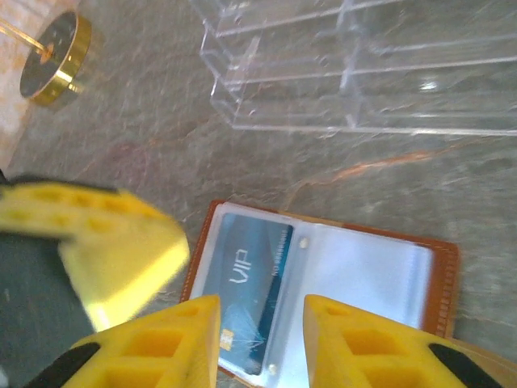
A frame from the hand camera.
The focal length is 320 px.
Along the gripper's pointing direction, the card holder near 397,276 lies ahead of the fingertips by 5.2 centimetres.
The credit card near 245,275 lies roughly 10.5 centimetres from the fingertips.
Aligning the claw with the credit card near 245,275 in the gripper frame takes 1.1 centimetres to the left and 6.0 centimetres down.
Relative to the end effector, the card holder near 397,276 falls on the right.
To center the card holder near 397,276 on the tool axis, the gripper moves 6.7 centimetres to the right and 3.3 centimetres down.
